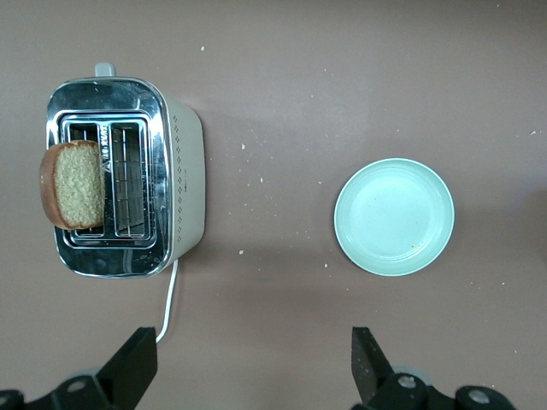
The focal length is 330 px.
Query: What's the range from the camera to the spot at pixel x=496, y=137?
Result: Approx. 54.7cm
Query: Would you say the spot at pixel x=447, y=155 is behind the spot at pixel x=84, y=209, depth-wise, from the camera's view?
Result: Yes
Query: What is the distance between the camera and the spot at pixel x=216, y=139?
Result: Approx. 56.8cm
